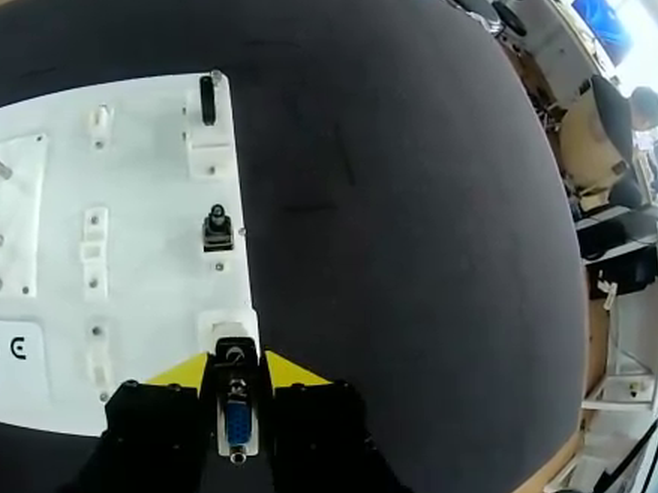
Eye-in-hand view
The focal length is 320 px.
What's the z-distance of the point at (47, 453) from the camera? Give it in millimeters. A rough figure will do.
113
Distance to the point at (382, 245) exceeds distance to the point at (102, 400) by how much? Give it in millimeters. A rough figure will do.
92
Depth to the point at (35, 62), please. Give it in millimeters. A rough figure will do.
158
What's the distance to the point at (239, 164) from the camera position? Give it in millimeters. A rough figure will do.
205
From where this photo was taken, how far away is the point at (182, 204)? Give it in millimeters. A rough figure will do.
179
